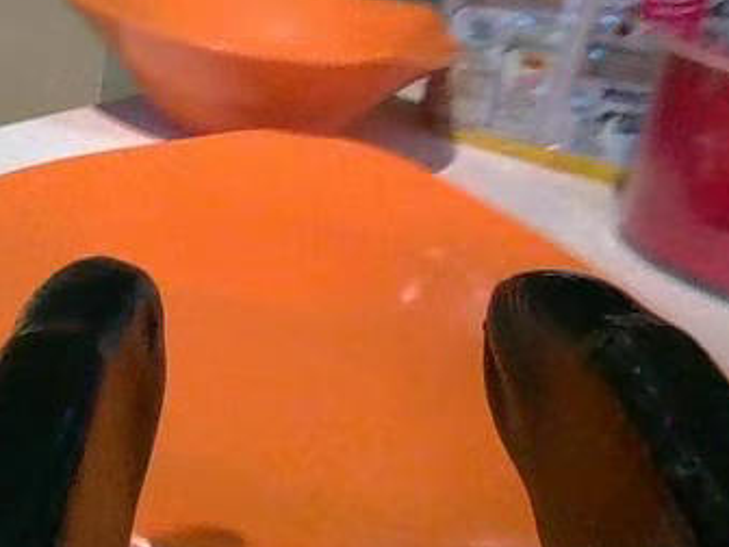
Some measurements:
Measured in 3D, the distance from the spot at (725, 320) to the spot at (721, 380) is 0.28 m.
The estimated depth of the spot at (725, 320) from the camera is 0.34 m.
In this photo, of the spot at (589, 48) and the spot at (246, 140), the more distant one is the spot at (589, 48).
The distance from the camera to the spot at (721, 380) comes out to 0.08 m.
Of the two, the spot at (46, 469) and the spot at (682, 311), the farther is the spot at (682, 311).
